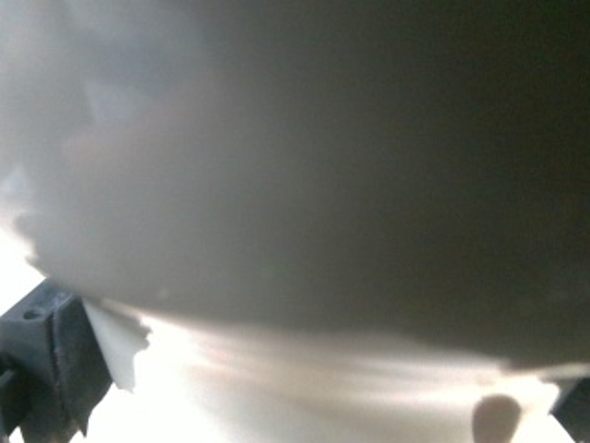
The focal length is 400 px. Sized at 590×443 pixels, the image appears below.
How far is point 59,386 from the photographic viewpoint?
0.066m

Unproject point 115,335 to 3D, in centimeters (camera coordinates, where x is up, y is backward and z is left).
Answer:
(-2.2, -7.5, 3.5)

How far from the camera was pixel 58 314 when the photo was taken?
65mm

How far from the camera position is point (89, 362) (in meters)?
0.074

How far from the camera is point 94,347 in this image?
0.247 ft

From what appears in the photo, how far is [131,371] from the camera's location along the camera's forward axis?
3.06 inches

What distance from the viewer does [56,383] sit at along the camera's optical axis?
6.5 cm

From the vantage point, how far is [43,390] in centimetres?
6.5

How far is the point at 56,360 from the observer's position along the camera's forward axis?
0.065 metres

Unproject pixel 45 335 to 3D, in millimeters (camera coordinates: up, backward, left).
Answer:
(-19, -63, 41)

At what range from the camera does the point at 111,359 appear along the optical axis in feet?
0.256

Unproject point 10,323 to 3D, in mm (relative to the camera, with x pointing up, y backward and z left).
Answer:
(-17, -63, 47)
